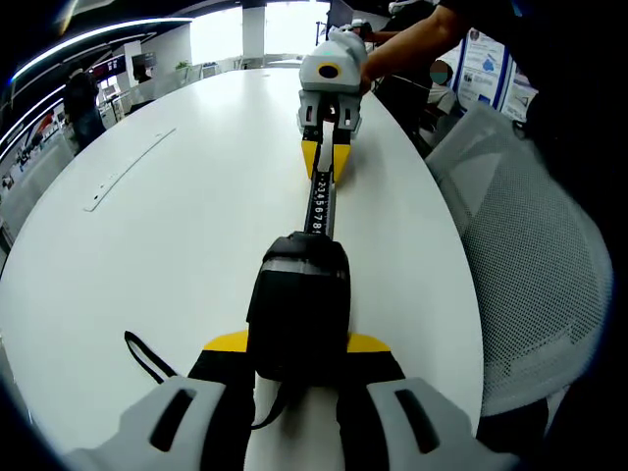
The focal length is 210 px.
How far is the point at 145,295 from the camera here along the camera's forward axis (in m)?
0.151

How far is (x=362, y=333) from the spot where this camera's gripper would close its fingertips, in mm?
61

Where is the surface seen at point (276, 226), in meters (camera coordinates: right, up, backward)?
(-0.032, 0.013, -0.216)

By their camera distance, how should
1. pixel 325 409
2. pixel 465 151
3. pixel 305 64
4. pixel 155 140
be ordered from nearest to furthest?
pixel 325 409 < pixel 305 64 < pixel 465 151 < pixel 155 140

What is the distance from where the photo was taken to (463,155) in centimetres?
27.7

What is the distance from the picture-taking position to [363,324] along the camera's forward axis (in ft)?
0.520

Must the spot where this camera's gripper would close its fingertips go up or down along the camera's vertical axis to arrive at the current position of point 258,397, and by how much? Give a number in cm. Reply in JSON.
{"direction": "down", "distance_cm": 5.9}

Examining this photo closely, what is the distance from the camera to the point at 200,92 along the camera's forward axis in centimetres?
68.5

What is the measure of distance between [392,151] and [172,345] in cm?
44.8

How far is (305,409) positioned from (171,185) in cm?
31.6

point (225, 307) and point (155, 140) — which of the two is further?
point (155, 140)

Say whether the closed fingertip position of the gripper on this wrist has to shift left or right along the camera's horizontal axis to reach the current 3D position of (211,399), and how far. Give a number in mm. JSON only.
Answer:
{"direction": "left", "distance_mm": 35}

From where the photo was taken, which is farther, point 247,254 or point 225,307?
point 247,254

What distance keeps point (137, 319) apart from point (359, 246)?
9.30 inches

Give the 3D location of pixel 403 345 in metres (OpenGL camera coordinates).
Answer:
(0.084, -0.093, -0.146)

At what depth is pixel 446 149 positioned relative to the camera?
30.9 centimetres

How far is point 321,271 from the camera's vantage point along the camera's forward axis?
3.48 inches

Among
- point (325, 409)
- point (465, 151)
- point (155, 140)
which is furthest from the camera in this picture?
point (155, 140)

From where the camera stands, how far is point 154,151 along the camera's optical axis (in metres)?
0.322

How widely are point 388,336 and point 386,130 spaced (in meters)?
0.460

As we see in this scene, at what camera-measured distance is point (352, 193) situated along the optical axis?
0.260 meters

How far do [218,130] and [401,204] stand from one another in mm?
383

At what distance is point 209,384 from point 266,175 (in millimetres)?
258

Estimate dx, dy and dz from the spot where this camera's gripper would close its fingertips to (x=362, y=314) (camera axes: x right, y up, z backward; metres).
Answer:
(0.045, -0.007, -0.048)

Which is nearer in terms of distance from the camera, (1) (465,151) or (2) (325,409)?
(2) (325,409)

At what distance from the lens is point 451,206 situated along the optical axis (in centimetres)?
29.6

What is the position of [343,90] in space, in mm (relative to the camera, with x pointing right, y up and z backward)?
(48, 190, -213)
